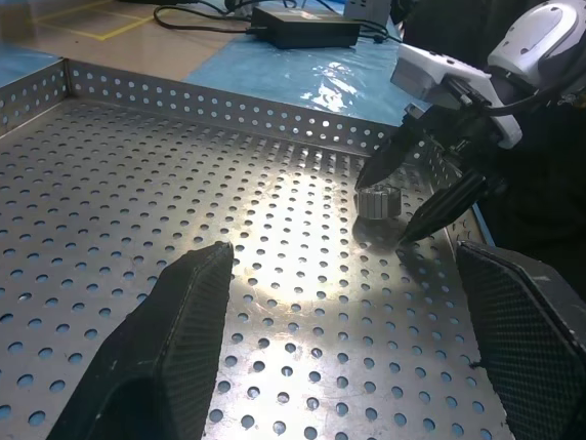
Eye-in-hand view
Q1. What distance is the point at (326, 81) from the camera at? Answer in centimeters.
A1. 61.3

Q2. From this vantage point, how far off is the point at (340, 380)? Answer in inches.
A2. 8.2

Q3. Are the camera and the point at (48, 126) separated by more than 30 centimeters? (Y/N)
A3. Y

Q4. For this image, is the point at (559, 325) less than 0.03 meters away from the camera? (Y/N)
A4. N

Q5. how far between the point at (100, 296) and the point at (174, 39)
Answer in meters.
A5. 0.556

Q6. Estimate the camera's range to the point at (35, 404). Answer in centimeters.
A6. 17.5

